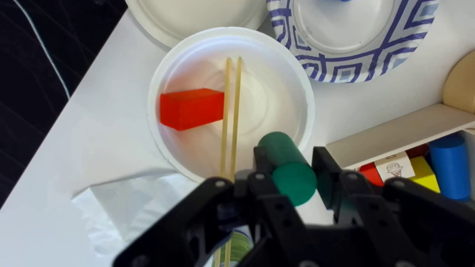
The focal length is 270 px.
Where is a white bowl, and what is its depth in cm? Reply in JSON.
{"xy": [277, 105], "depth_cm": 29.4}
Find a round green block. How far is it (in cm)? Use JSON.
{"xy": [294, 177], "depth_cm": 16.2}
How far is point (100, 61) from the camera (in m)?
0.29
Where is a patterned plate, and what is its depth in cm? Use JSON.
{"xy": [351, 39], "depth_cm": 28.0}
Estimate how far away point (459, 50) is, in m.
0.28
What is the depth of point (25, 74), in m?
0.97
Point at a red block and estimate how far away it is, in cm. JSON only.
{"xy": [192, 108], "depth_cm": 24.8}
